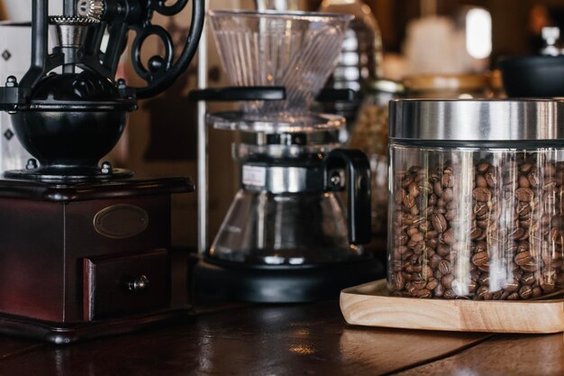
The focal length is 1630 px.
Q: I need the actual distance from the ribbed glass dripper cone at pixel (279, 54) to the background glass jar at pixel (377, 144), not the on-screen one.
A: roughly 32 cm
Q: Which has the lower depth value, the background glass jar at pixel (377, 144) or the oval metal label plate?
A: the oval metal label plate
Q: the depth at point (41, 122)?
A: roughly 119 cm
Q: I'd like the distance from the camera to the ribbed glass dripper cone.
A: roughly 138 cm
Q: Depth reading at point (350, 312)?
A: roughly 123 cm
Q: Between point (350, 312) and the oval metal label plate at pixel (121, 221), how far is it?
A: roughly 19 cm
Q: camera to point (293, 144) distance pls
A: roughly 137 cm
